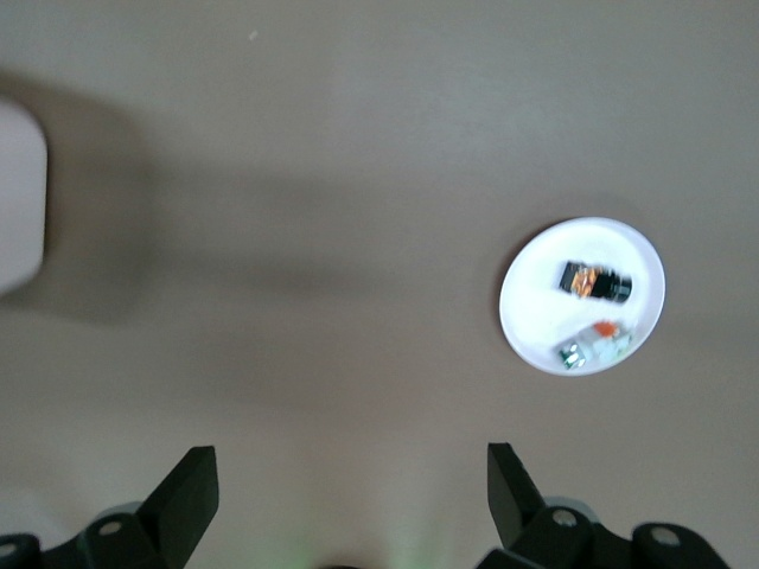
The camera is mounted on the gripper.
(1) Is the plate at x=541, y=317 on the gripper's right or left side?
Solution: right
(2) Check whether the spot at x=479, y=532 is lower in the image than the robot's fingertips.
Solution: yes
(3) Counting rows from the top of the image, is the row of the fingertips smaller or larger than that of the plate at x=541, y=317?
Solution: larger
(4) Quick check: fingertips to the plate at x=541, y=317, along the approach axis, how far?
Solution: about 0.369 m
